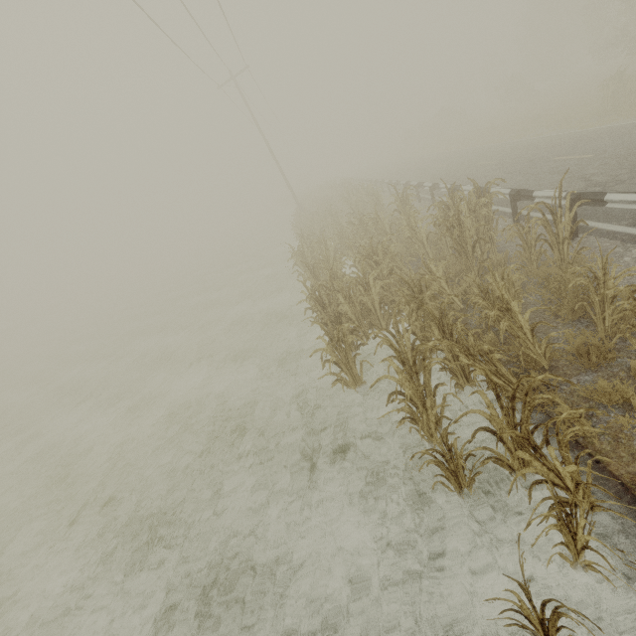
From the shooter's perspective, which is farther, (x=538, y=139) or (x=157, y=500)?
(x=538, y=139)

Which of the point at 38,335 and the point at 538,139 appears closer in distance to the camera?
the point at 538,139

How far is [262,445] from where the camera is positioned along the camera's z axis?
6.39 meters

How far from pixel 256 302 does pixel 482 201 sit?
10577 millimetres

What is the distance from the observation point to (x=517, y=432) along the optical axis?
2684mm

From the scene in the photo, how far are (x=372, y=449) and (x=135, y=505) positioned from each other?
201 inches

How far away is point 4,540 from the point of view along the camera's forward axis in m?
7.43

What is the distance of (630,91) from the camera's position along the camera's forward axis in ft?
48.9

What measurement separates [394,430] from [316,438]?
148cm

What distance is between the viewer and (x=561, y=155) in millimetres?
12078

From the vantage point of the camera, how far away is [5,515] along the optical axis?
8.36m

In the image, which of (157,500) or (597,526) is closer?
(597,526)

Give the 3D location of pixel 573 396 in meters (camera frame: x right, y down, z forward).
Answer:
(3.24, 0.99, 4.03)

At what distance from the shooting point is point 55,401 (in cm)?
1523

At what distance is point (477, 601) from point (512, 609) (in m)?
0.81

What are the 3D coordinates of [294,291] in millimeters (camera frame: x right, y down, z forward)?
(-1030, -1162, 14031)

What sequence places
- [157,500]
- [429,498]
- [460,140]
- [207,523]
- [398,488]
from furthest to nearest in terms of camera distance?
[460,140] > [157,500] > [207,523] > [398,488] > [429,498]

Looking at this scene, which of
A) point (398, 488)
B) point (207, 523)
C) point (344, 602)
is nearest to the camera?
point (344, 602)

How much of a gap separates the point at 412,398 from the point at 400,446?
1.03 metres

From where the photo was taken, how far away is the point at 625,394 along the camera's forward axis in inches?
136

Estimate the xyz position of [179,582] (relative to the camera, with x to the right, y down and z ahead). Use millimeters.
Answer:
(-2028, 3875, 4652)

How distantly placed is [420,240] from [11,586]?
11.6 meters
